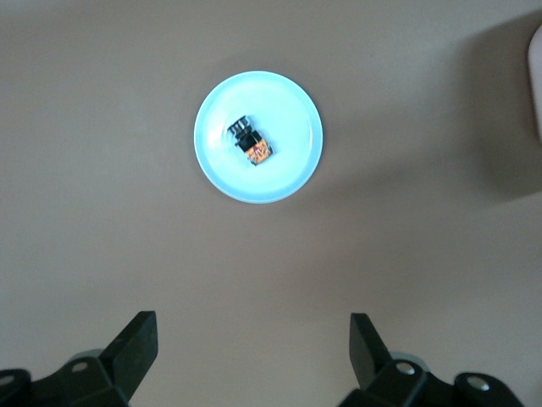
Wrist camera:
Confirm or deny: the blue plate is wider than 35 cm.
nope
what depth is the orange switch at
Measure in centimeters.
about 45.9 cm
If you measured straight from the orange switch seen at column 251, row 144 to the blue plate seen at column 288, row 111 with a ruler, what would you get, in centimeters?
about 7.5 cm
